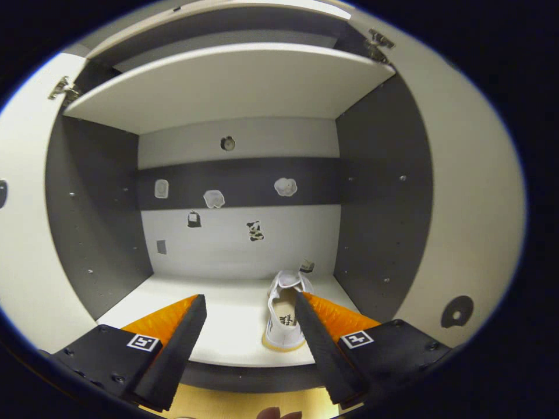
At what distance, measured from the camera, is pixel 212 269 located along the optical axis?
0.427 metres

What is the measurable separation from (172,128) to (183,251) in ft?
1.179

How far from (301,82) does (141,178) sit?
43.5 centimetres

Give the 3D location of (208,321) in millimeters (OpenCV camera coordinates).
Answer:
(-119, 231, 262)

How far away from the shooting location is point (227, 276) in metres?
0.433

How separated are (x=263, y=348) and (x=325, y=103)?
49.7cm

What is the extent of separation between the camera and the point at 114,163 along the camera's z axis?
0.883 feet

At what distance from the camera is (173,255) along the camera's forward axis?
0.410 meters

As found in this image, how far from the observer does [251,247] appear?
1.408 ft

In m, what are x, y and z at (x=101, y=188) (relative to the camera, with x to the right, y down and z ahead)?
(-0.336, -0.050, 0.232)

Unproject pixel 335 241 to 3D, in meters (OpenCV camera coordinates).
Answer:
(0.141, 0.088, 0.446)

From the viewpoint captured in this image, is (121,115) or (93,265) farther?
(121,115)

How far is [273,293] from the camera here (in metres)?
0.280

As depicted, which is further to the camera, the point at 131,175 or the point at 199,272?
the point at 199,272

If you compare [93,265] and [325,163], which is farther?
[325,163]

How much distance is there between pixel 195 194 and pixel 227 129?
0.623 ft

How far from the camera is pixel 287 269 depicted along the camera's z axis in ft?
1.463

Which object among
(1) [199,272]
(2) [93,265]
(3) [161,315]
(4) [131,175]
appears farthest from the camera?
(1) [199,272]

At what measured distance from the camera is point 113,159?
10.34 inches

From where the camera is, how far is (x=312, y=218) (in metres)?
0.435

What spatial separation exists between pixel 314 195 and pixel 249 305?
30.8 centimetres

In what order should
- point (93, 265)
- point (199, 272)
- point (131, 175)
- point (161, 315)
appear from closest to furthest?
1. point (161, 315)
2. point (93, 265)
3. point (131, 175)
4. point (199, 272)

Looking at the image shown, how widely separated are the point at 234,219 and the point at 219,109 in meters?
0.277
